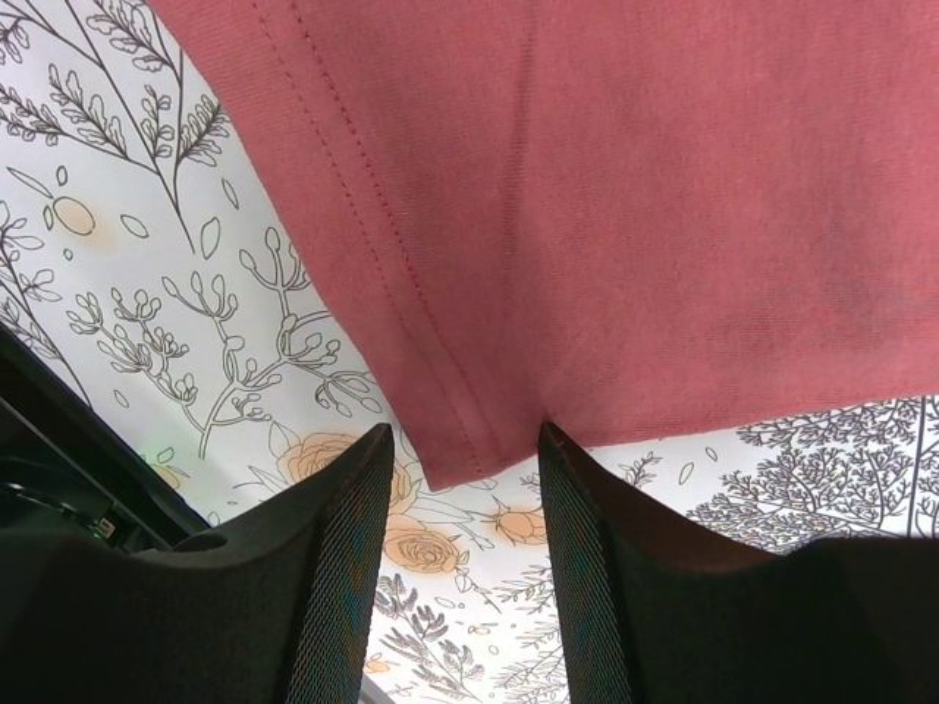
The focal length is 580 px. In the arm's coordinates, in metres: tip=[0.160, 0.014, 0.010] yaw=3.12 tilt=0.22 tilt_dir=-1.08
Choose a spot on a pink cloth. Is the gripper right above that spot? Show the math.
Pink cloth: at (621, 220)
Where the gripper would land: (465, 427)
Gap right in the image ~ 0.030 m
Gap up in the image ~ 0.060 m
Image right, in the arm's axes = (cos(yaw), sin(yaw)) = (cos(3.12), sin(3.12)) = (-1.000, 0.022)
Image up, in the arm's axes = (-sin(yaw), cos(yaw)) = (-0.022, -1.000)
Move = gap right * image right + gap up * image up = 0.030 * (-1.000, 0.022) + 0.060 * (-0.022, -1.000) = (-0.031, -0.059) m
Goal = tip + move = (0.160, 0.014) + (-0.031, -0.059) = (0.129, -0.045) m
Length of the move = sqrt((-0.031)**2 + (-0.059)**2) = 0.067 m
Lined up (within 0.02 m)? 0.067 >= 0.02, so no
